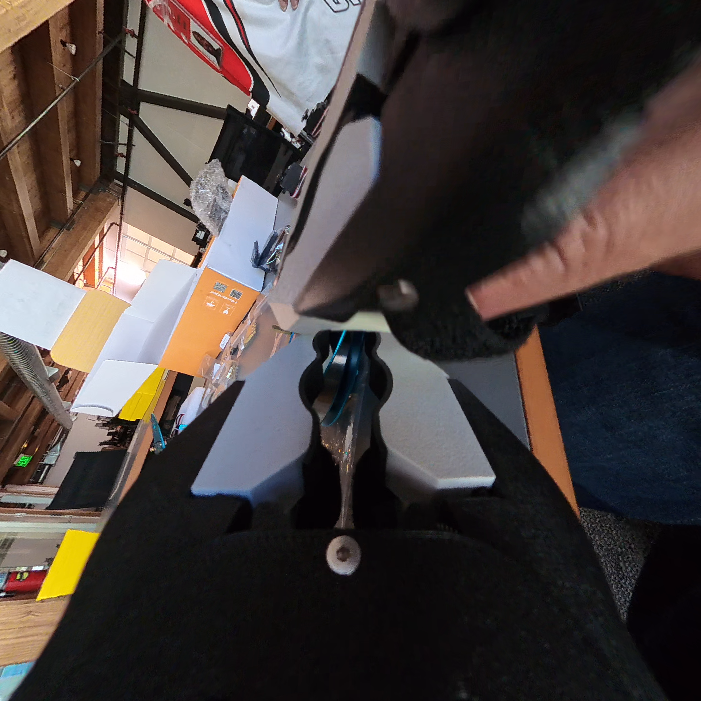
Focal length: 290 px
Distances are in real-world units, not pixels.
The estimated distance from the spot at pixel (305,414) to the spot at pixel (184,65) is seven hundred twenty-two centimetres.
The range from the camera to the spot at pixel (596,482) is twenty-three centimetres.
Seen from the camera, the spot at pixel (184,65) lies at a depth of four hundred eighty-four centimetres.
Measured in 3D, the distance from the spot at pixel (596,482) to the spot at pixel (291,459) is twenty-eight centimetres.
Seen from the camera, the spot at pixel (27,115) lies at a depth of four hundred eight centimetres.
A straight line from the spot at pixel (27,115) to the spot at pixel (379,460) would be six hundred eighty-five centimetres long.
